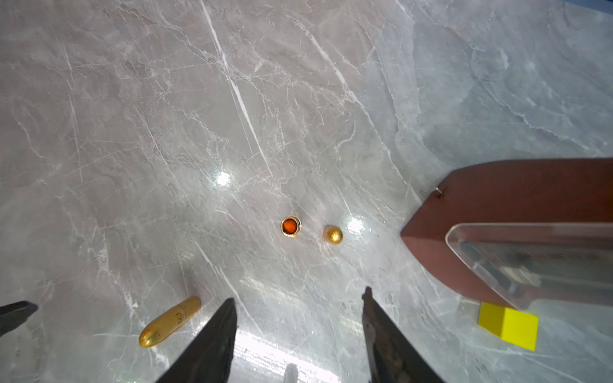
1. What's the planar correction from the current tool axis to the yellow block at pixel <507, 326>?
18.9 cm to the right, then 10.7 cm down
2. Along the approach direction, how far must the gripper still advance to reach the yellow block at pixel <507, 326>?
6.2 cm
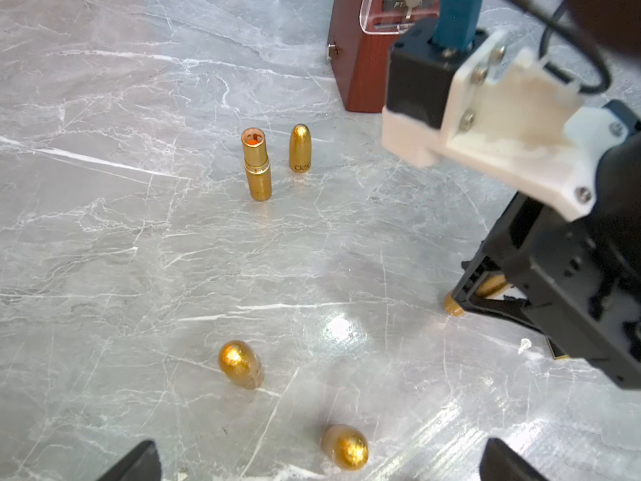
3. What's the planar correction from the current tool axis to the loose cap at pixel <299, 148>?
1.9 cm to the left, then 4.8 cm up
4. Along the approach direction, how far must the gripper still advance to reach the uncapped lipstick at pixel <257, 170>?
18.5 cm
